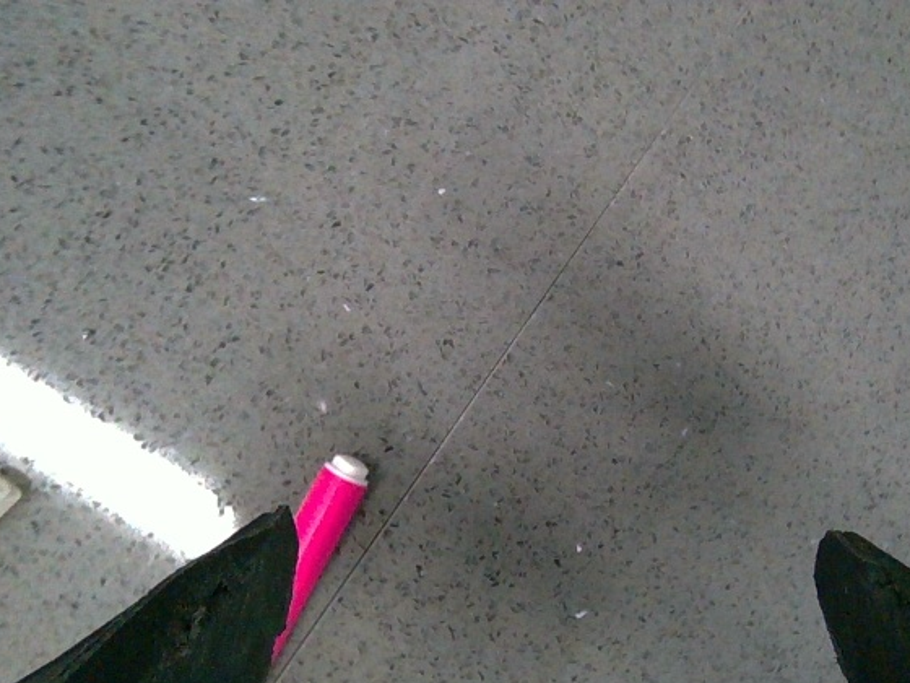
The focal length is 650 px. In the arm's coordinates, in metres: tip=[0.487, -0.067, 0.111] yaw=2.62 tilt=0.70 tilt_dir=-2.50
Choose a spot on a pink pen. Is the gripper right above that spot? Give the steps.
Pink pen: at (330, 504)
Spot straight below the gripper: (404, 499)
Offset right in the picture ≈ -0.026 m
Offset up in the picture ≈ -0.001 m
Picture right, in the arm's axes = (cos(yaw), sin(yaw)) = (cos(2.62), sin(2.62)) = (-0.867, 0.498)
Picture up, in the arm's axes = (-sin(yaw), cos(yaw)) = (-0.498, -0.867)
Move = offset right * picture right + offset up * picture up = -0.026 * (-0.867, 0.498) + (-0.001) * (-0.498, -0.867) = (0.023, -0.012) m
Goal = tip + move = (0.487, -0.067) + (0.023, -0.012) = (0.510, -0.079) m
Distance to move = sqrt(0.023^2 + (-0.012)^2) = 0.026 m
Lined up (within 0.02 m)? 0.026 >= 0.02, so no
